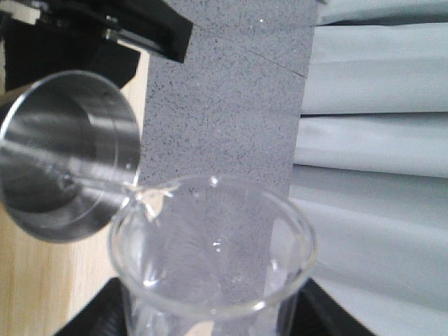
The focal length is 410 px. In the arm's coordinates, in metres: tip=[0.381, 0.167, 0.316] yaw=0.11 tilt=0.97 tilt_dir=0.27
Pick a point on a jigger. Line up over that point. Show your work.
Jigger: at (60, 134)
Going straight down, the gripper lands at: (215, 306)
Offset right in the image ≈ -0.006 m
Offset up in the image ≈ 0.047 m
Image right, in the arm's axes = (cos(yaw), sin(yaw)) = (cos(0.11), sin(0.11)) = (0.994, 0.110)
Image up, in the arm's axes = (-sin(yaw), cos(yaw)) = (-0.110, 0.994)
Move = offset right * image right + offset up * image up = -0.006 * (0.994, 0.110) + 0.047 * (-0.110, 0.994) = (-0.011, 0.046) m
Goal = tip + move = (0.381, 0.167) + (-0.011, 0.046) = (0.370, 0.213) m
Distance to move = sqrt((-0.011)^2 + 0.046^2) = 0.047 m
Lined up before moving (within 0.02 m)? 0.047 >= 0.02, so no
